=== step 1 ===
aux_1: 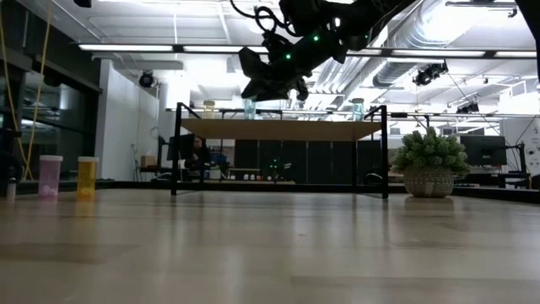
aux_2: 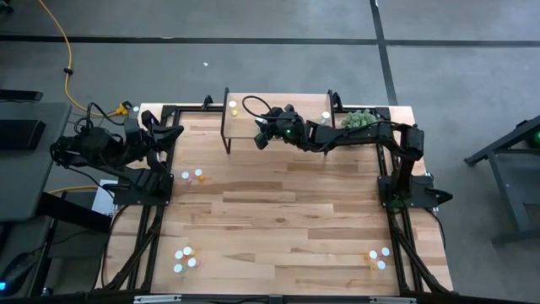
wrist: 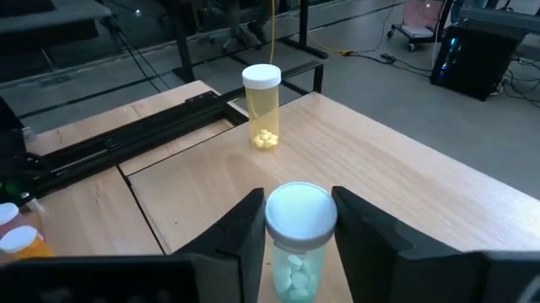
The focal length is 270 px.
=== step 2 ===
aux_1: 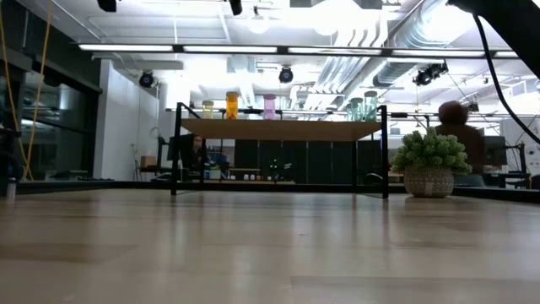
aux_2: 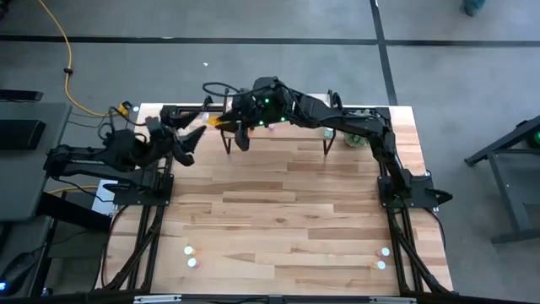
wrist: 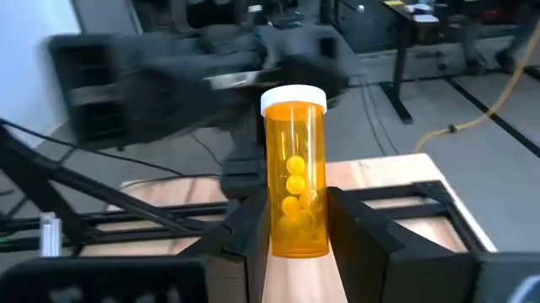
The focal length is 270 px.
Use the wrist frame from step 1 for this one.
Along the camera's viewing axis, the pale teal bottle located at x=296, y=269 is 4 inches out.
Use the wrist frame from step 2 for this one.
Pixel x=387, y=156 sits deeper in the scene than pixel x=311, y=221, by 72 inches.
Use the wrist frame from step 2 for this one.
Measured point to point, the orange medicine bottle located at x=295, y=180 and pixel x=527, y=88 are 126 inches apart.
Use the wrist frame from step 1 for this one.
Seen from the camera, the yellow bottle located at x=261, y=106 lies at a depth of 8 inches.
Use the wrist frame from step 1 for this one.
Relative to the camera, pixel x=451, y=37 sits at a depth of 87 inches.
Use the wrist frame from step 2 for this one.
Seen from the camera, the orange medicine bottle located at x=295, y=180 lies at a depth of 4 inches.
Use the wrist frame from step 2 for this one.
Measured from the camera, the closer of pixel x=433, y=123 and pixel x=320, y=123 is pixel x=320, y=123.
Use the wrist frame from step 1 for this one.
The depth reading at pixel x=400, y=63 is 108 inches.
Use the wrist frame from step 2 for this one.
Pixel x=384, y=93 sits 104 inches from the camera.
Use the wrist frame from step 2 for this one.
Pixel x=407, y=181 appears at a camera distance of 23 inches.
